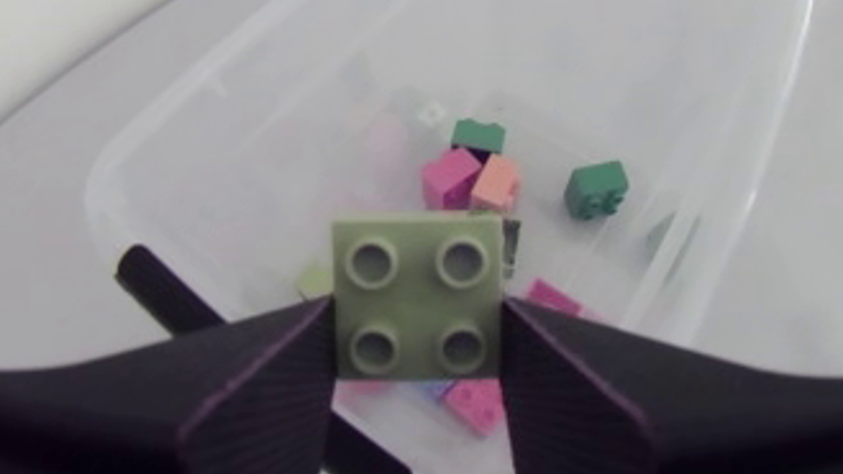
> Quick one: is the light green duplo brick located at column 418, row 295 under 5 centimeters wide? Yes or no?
Yes.
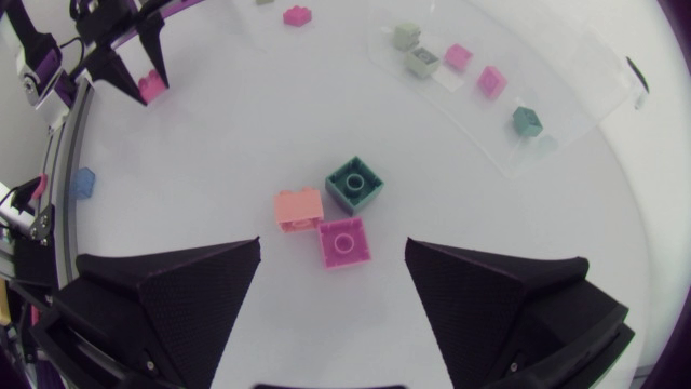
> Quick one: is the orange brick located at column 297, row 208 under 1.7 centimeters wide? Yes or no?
No.
